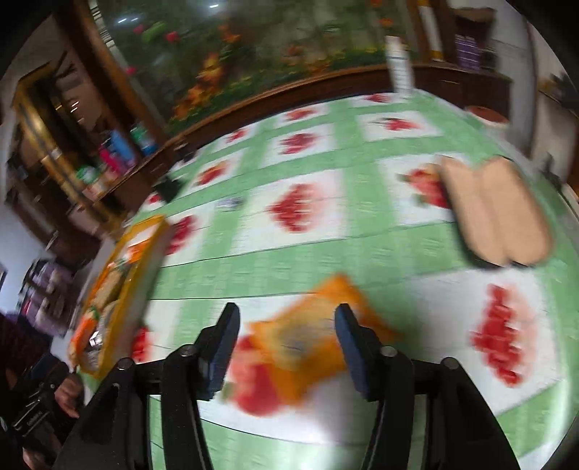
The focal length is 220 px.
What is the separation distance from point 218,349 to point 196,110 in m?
1.49

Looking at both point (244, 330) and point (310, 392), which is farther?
point (244, 330)

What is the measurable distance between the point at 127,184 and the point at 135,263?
148.3 centimetres

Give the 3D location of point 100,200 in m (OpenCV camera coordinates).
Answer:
(-1.767, -0.461, 1.529)

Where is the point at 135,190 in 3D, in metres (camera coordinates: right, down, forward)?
(-1.149, -0.449, 1.367)

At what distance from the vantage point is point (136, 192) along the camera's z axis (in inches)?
54.66

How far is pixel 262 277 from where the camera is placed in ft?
0.77

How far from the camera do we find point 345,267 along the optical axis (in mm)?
206

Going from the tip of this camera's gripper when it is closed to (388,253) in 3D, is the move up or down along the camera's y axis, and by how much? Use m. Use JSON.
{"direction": "up", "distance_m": 0.033}

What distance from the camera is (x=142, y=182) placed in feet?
4.30

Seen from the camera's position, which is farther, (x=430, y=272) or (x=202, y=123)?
(x=202, y=123)

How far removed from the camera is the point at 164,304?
26.7cm

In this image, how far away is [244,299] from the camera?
0.23 meters

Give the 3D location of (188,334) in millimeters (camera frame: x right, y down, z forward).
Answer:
(-111, 98, 223)

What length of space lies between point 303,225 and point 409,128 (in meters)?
0.29

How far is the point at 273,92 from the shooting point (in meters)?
1.01

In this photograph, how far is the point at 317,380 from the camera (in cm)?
14.0

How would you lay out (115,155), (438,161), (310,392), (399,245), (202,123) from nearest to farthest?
(310,392)
(399,245)
(438,161)
(202,123)
(115,155)

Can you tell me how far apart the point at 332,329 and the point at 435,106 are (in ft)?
1.64

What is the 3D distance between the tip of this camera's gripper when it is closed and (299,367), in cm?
5.6

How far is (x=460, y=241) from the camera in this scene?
16.9 cm

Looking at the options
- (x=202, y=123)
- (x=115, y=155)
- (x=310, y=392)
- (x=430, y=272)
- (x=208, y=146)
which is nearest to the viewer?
(x=310, y=392)

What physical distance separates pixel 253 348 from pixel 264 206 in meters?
0.20

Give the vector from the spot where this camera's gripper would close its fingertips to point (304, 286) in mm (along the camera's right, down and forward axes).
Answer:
(17, 0, 81)

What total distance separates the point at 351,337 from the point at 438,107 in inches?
19.99

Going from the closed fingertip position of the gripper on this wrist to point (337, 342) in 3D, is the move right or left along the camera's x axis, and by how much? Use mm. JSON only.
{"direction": "right", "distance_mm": 37}

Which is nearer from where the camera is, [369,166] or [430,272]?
[430,272]
